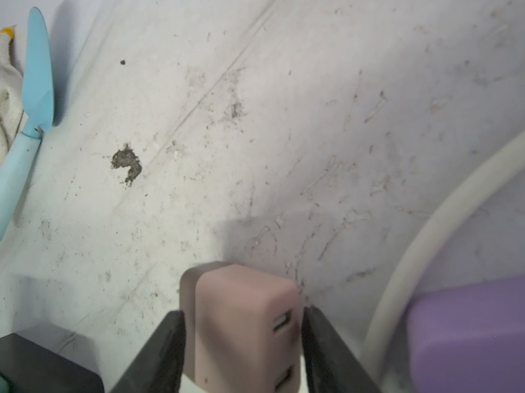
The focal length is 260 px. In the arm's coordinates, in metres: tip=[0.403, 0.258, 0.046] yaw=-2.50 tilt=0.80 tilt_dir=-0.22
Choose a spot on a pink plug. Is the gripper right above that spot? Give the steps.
Pink plug: at (248, 294)
Spot straight below the gripper: (237, 322)
Error right in the picture ~ 0.008 m
Error up in the picture ~ 0.013 m
Picture right, in the arm's axes = (cos(yaw), sin(yaw)) = (cos(-2.50), sin(-2.50)) = (-0.801, -0.598)
Picture up, in the arm's axes = (-sin(yaw), cos(yaw)) = (0.598, -0.801)
Move = error right * picture right + error up * picture up = 0.008 * (-0.801, -0.598) + 0.013 * (0.598, -0.801) = (0.001, -0.015) m
Target = tip + move = (0.403, 0.258) + (0.001, -0.015) = (0.404, 0.243) m
Length of the move = sqrt(0.001**2 + (-0.015)**2) = 0.015 m
Lined up (within 0.02 m)? 0.015 < 0.02, so yes
